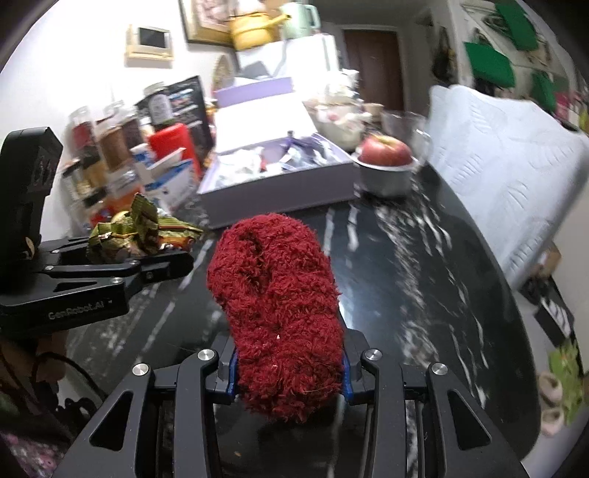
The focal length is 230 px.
| the fluffy red slipper at (x=276, y=294) width | 1.9 inches |
| farther from lens, the snack bag at (x=140, y=231) or the fluffy red slipper at (x=276, y=294) | the snack bag |
